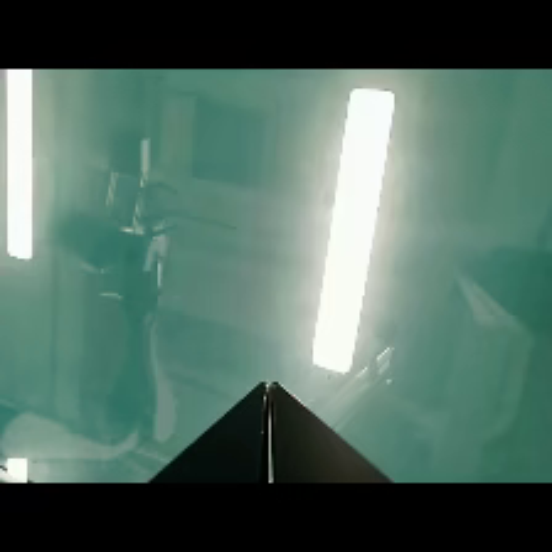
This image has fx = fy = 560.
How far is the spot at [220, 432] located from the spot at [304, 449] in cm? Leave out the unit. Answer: 2.1
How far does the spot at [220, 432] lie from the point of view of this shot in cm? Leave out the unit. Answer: 13.0
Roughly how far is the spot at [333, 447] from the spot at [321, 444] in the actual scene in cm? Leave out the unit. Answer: 0.3
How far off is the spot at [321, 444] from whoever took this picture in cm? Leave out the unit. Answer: 12.2
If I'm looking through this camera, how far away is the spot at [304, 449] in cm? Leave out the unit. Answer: 12.0
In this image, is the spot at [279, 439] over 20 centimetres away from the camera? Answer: no
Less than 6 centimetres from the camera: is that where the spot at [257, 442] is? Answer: no
